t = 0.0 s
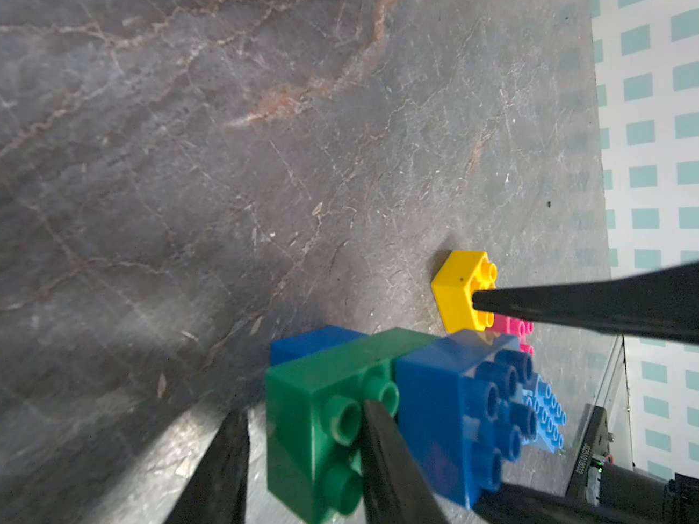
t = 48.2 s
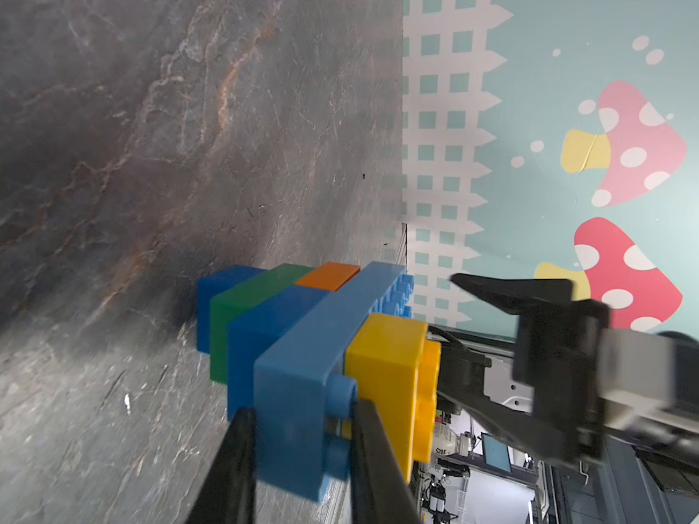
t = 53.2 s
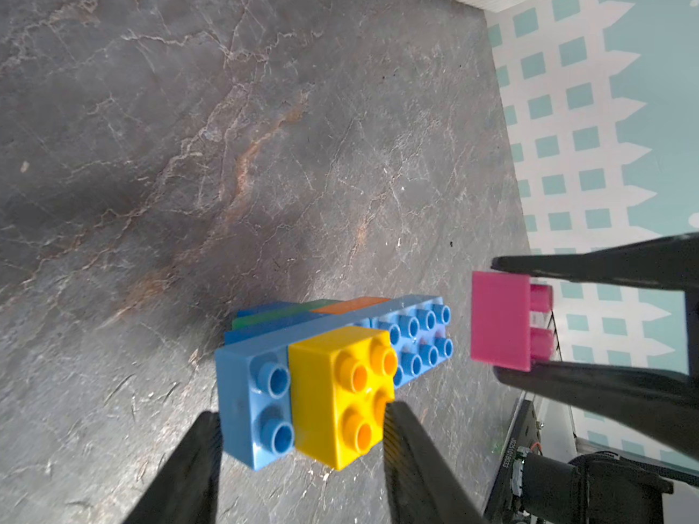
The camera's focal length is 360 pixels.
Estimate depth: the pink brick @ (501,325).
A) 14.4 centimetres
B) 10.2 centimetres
A) 14.4 centimetres
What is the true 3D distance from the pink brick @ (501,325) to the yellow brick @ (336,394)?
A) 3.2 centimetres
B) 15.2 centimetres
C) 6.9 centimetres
C) 6.9 centimetres
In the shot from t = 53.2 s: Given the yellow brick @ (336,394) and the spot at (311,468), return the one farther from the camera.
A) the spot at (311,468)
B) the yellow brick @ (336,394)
A) the spot at (311,468)
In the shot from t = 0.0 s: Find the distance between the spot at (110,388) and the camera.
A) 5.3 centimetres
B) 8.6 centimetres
B) 8.6 centimetres
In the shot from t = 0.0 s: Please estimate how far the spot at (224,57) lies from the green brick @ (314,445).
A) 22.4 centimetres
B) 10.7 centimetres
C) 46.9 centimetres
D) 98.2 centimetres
B) 10.7 centimetres
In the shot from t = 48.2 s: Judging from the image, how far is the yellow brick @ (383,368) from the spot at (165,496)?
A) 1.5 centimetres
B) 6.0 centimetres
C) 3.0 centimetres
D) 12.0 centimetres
D) 12.0 centimetres
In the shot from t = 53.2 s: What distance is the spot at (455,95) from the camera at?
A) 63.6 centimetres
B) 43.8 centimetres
B) 43.8 centimetres
